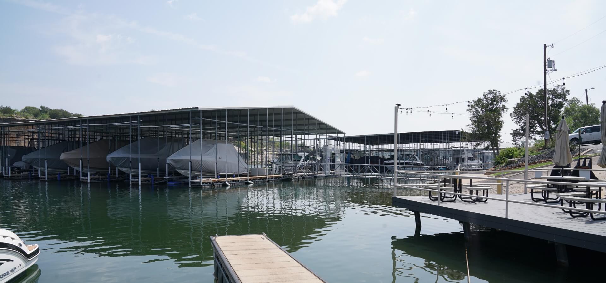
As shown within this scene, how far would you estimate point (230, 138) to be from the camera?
154ft

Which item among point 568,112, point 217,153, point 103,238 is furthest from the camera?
point 568,112

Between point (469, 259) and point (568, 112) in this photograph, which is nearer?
point (469, 259)

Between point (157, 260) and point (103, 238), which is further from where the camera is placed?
point (103, 238)

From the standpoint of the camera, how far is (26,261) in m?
7.69

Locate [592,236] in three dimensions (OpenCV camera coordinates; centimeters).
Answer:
(505, 166, 657)

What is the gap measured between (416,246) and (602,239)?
14.3ft

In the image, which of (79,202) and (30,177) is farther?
(30,177)

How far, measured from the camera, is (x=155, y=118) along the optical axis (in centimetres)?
3162

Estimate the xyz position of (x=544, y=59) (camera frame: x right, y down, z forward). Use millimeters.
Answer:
(17770, -6078, 27750)

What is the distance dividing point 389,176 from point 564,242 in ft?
78.8

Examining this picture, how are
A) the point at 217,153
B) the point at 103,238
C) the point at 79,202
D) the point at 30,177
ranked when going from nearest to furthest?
the point at 103,238 → the point at 79,202 → the point at 217,153 → the point at 30,177

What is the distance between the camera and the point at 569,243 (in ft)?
22.7

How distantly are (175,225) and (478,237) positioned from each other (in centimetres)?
955

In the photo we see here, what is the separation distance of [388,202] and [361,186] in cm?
841

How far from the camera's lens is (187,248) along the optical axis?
381 inches

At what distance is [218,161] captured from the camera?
92.8ft

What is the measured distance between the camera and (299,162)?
37.3 metres

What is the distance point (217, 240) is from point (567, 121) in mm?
57151

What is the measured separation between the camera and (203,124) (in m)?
34.1

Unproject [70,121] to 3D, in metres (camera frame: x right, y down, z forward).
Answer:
(-18.75, -1.64, 30.44)

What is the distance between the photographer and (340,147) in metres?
41.3

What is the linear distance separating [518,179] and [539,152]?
27272mm
